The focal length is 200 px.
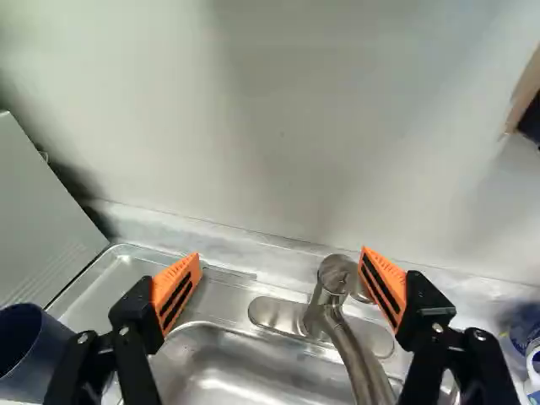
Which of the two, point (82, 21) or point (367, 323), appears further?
point (367, 323)

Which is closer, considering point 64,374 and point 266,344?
point 64,374

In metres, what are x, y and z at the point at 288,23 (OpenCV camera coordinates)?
(0.011, -0.186, 0.195)

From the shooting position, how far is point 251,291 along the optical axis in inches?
16.45

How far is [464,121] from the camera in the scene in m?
0.213

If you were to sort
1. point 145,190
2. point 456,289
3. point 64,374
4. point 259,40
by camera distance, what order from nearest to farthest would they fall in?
point 64,374 < point 259,40 < point 456,289 < point 145,190

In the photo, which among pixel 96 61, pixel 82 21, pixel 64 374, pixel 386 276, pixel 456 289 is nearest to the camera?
pixel 64 374

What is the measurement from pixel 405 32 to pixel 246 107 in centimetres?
17.8

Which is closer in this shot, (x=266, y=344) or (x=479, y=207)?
(x=479, y=207)

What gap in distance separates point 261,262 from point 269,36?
36.7 cm

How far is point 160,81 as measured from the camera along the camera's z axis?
261 millimetres

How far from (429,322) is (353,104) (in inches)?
8.59

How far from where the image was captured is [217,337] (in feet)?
1.263

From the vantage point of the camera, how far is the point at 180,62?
0.791 ft

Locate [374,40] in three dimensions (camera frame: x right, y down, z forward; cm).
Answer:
(9.2, -16.4, 18.9)

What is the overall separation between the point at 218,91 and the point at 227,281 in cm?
35.3

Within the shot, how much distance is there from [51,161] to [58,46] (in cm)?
27.2

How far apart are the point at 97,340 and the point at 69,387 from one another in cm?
2.6

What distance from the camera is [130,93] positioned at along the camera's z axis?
0.924ft

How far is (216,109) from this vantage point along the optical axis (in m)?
0.268

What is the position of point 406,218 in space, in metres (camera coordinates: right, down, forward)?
(0.198, 0.010, 0.309)

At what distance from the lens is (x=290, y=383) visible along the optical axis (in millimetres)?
435

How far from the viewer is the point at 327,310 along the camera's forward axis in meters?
0.264
